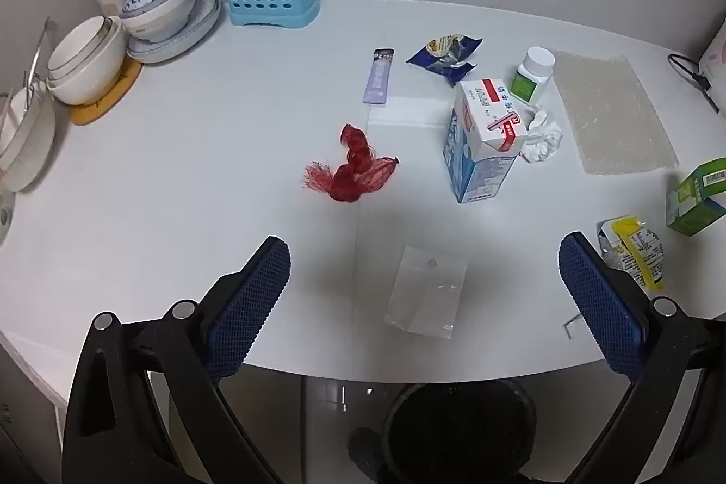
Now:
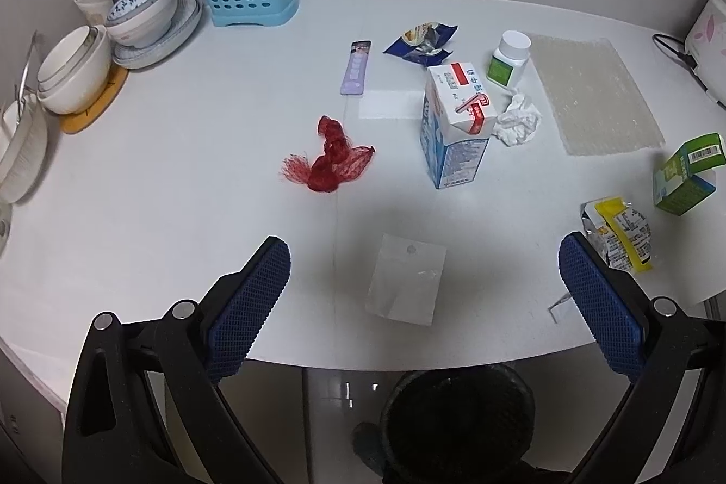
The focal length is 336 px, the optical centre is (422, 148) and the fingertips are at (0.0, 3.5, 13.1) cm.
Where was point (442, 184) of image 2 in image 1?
[465, 198]
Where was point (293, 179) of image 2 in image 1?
[314, 187]
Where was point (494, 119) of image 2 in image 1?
[524, 137]
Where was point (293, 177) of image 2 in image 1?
[315, 185]
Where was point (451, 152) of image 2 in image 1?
[478, 168]
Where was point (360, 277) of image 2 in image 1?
[380, 288]
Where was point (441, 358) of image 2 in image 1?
[458, 372]
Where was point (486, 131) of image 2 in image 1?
[515, 149]
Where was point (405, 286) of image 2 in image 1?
[426, 299]
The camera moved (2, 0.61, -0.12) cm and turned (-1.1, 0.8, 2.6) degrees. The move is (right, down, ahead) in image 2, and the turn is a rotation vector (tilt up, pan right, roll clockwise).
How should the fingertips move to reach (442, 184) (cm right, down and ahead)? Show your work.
In image 1: (465, 198)
Lens distortion: small
With the camera's turn undone = (465, 198) rotated by (1.1, -0.8, -2.6) degrees = (462, 189)
Shift in x = 462 - 442 = 20 px
Pixels from centre = 462 - 422 = 40 px
Depth = (focal length · move right - pixels from centre · move ahead) / shift = (336 · 2 - 40 · (-0.12)) / 20 = (672 - (-4.8)) / 20 = 676.8 / 20 = 33.8 cm
Right of the camera = (x - centre x) · depth / focal length = (442 - 422) · 33.8 / 336 = 2.0 cm
Down from the camera = (y - centre y) · depth / focal length = (184 - 148) · 33.8 / 336 = 3.6 cm
From the fingertips = (right, down, depth) - fingertips = (2.0, 3.6, 33.8) - (0.0, 3.5, 13.1) = (2.0, 0.1, 20.7) cm
Would closing now pinch that exact spot? no
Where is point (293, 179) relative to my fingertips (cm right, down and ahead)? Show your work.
In image 1: (314, 187)
Lens distortion: too large to triangulate
Estimated depth ≈ 31.7 cm
Right of the camera ≈ -12.9 cm
Down from the camera ≈ 3.1 cm
From the fingertips = (right, down, depth) - fingertips = (-12.9, 3.1, 31.7) - (0.0, 3.5, 13.1) = (-12.9, -0.4, 18.6) cm
Would closing now pinch that exact spot? no
